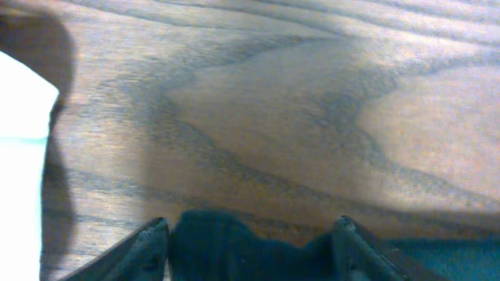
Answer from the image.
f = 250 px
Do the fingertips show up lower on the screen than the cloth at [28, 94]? yes
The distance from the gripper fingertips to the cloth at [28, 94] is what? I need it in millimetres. 95 millimetres
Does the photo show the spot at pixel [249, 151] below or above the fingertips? above
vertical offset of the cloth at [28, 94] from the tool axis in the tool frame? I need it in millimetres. up: 47 millimetres
